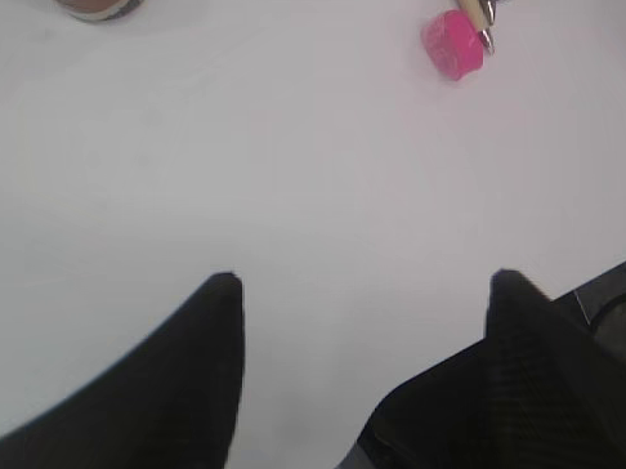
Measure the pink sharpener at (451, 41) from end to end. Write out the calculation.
Actual span ≈ 3.7 cm
Edge pixels: (437, 17), (469, 71)
Span in pixels = √((469 - 437)² + (71 - 17)²) = 63 px
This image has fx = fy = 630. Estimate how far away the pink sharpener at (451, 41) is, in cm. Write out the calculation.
Distance = focal length × actual span / span in pixels = 630 × 3.7 / 63 = 37.0 cm
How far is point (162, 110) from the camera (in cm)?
35.8
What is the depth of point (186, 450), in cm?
8.5
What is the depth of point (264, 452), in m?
0.351
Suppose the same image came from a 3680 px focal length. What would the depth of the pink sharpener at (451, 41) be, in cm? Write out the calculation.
Distance = focal length × actual span / span in pixels = 3680 × 3.7 / 63 = 216.1 cm
